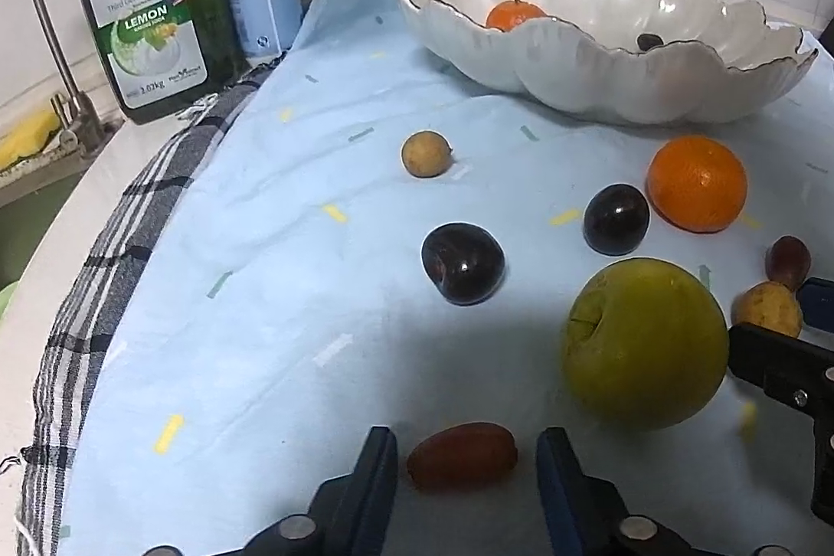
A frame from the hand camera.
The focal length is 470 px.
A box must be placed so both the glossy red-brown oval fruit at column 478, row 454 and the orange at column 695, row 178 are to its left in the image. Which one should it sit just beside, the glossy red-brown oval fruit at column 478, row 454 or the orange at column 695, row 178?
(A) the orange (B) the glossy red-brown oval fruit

A

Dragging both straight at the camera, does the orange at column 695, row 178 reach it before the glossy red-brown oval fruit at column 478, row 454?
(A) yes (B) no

B

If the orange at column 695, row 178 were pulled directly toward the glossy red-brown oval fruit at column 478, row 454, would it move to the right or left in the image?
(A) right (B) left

B

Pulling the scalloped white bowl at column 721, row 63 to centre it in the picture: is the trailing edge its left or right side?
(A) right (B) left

A

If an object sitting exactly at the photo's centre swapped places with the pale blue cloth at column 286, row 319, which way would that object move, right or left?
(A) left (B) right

A

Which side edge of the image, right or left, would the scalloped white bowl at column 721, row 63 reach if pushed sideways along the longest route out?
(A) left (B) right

A

